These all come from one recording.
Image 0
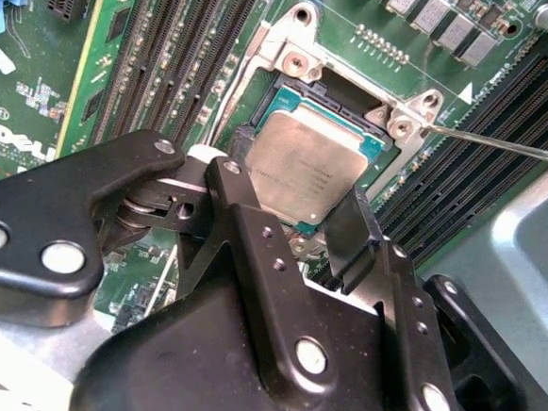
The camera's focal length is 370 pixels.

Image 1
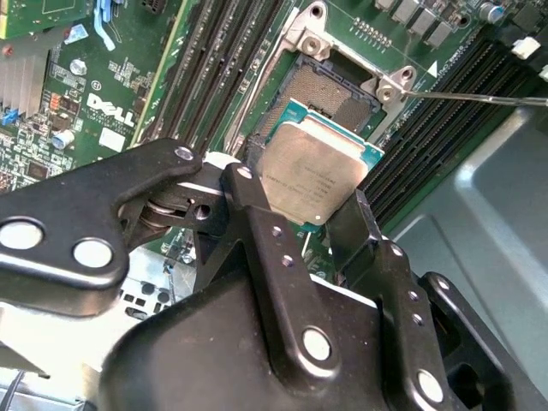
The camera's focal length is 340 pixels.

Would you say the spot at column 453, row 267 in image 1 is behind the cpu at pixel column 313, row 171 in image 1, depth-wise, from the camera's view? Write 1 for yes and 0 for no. 1
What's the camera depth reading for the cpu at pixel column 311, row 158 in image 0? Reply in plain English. 0.138 m.
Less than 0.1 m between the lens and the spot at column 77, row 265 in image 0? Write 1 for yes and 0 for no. 1
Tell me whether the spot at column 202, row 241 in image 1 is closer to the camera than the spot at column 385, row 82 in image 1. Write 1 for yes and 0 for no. 1
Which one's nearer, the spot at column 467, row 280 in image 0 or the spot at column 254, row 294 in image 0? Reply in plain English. Should be the spot at column 254, row 294 in image 0.
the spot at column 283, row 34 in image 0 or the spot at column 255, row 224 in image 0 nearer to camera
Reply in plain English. The spot at column 255, row 224 in image 0 is closer.
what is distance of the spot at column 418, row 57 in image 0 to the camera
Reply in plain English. Close to 0.128 m.
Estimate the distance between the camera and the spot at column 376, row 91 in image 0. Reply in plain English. The depth is 0.129 m.
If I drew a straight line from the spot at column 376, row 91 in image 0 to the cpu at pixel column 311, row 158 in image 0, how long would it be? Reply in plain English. The distance is about 0.032 m.
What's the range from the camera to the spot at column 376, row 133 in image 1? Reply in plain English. Close to 0.190 m.
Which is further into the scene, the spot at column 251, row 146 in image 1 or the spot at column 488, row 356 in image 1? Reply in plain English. The spot at column 251, row 146 in image 1, it's more distant.
